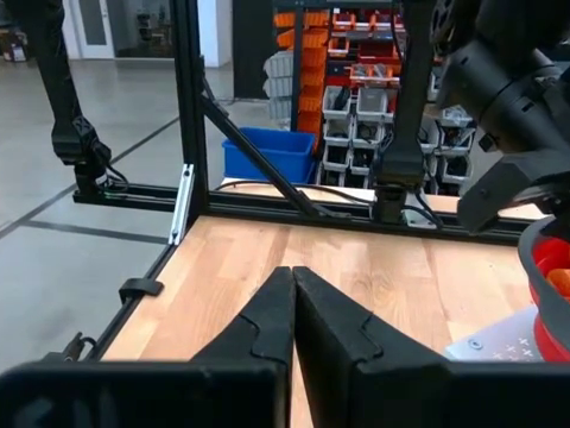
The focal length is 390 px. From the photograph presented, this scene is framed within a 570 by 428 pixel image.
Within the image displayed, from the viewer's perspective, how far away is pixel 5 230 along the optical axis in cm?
234.9

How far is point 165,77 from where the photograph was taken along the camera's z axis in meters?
5.621

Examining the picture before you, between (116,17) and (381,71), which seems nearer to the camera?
(381,71)

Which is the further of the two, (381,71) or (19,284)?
(381,71)

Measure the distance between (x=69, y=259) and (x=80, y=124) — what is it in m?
1.717

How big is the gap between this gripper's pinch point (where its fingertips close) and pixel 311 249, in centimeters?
56.9

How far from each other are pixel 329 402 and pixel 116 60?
705.1cm

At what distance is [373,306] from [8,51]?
7237 millimetres

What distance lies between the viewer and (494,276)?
0.624 metres

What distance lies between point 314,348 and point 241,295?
1.633ft

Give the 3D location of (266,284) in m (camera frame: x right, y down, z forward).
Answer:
(-0.004, 0.017, 0.090)

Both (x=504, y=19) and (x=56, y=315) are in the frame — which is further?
(x=56, y=315)

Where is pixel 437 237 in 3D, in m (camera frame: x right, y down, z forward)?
(0.273, 0.042, 0.719)

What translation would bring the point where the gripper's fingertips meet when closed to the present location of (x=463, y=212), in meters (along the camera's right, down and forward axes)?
(0.103, -0.020, 0.125)

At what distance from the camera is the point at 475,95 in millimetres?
285

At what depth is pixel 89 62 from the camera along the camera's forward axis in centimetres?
584.3

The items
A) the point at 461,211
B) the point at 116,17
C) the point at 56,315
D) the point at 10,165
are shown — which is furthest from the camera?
the point at 116,17

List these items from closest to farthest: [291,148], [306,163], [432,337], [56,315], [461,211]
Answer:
[461,211] < [432,337] < [56,315] < [306,163] < [291,148]

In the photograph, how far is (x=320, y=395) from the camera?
0.253 ft

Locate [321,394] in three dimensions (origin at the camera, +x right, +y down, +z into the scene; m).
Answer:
(0.007, 0.035, 0.076)

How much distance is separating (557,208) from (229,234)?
54.0cm

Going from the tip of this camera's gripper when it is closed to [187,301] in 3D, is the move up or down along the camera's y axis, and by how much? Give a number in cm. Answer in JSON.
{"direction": "down", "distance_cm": 10.7}

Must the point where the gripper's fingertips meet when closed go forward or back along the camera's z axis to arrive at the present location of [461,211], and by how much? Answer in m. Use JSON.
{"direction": "forward", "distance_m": 0.127}

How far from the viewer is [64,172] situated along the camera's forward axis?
3172 millimetres

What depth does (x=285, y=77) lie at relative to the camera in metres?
2.897

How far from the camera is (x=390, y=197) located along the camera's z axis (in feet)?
2.307

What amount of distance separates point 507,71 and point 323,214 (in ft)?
1.586
